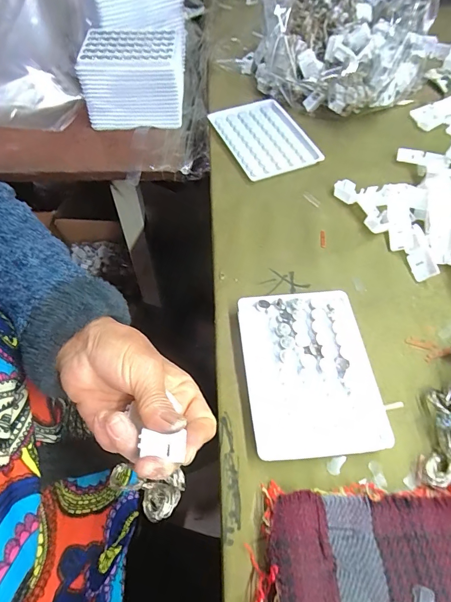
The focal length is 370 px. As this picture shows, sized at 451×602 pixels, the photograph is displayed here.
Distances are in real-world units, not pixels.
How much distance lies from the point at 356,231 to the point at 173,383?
240mm

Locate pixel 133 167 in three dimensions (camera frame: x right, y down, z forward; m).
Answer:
(-0.120, -0.173, 0.490)

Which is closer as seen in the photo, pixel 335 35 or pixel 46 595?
pixel 46 595

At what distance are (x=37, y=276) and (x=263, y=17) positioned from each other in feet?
1.318

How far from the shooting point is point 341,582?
21.0cm

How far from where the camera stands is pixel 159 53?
48.2cm

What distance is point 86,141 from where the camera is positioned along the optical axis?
0.523 meters

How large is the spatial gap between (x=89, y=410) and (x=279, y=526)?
14.7 cm

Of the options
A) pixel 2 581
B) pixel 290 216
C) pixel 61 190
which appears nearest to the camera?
pixel 2 581

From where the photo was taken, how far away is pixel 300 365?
0.944 ft

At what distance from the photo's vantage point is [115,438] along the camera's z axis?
0.215 metres

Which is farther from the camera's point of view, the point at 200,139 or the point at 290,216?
the point at 200,139

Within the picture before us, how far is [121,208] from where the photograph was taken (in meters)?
0.623

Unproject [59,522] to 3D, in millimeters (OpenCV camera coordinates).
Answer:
(-127, 169, 274)

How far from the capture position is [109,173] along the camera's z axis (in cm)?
49.7

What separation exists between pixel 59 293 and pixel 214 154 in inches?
10.59

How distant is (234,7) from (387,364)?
0.685 metres

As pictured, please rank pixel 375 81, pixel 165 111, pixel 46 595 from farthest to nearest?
pixel 165 111
pixel 375 81
pixel 46 595

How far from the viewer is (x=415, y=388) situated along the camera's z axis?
291 mm

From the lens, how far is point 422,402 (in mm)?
286

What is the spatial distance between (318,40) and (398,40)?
0.095 meters

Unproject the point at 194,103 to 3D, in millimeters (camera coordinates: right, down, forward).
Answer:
(-44, -281, 541)
